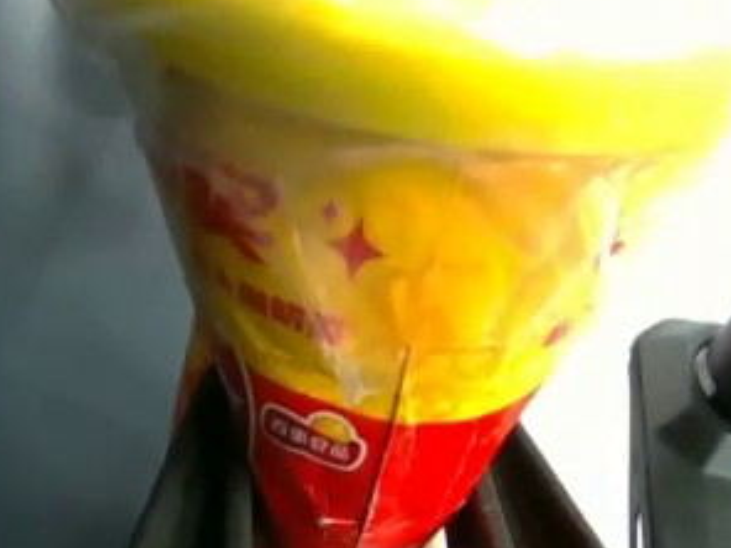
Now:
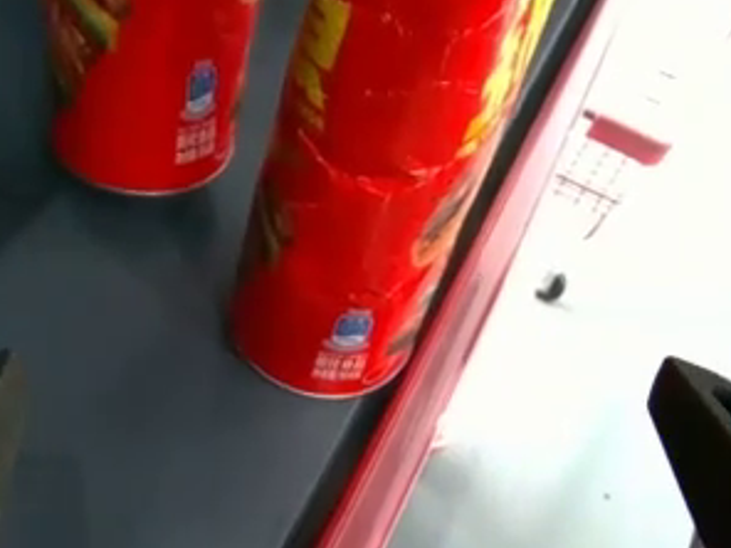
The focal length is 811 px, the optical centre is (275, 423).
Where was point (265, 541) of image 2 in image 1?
out of view
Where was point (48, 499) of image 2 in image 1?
out of view
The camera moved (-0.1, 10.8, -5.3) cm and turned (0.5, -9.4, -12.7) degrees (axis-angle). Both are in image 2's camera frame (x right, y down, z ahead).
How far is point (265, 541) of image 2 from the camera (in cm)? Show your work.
Match in image 1: out of view, so can't triangulate
Depth ≈ 24.0 cm
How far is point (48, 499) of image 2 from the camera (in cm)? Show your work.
Match in image 1: out of view, so can't triangulate
Depth ≈ 23.8 cm
